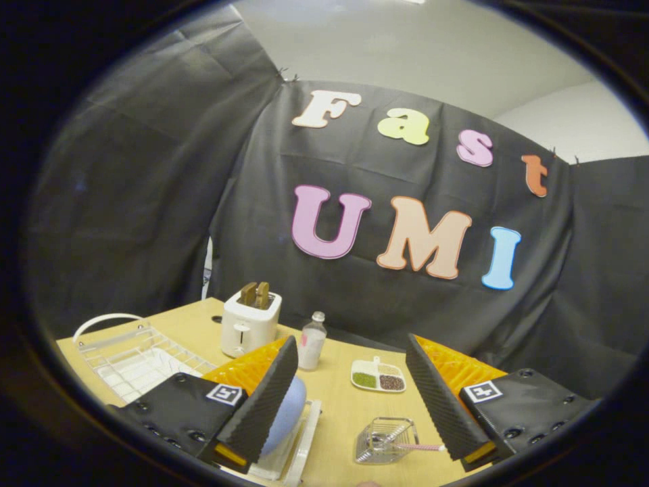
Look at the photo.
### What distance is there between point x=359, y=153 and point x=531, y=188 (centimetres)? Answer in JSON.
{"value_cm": 86.0}

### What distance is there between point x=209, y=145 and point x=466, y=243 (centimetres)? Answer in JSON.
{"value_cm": 115.8}

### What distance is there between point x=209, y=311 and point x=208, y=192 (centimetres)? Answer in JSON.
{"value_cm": 56.2}

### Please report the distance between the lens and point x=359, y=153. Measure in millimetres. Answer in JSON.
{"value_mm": 852}

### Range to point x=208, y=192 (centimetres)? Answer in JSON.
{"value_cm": 85.8}

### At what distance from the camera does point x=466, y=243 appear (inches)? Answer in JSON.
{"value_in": 29.5}

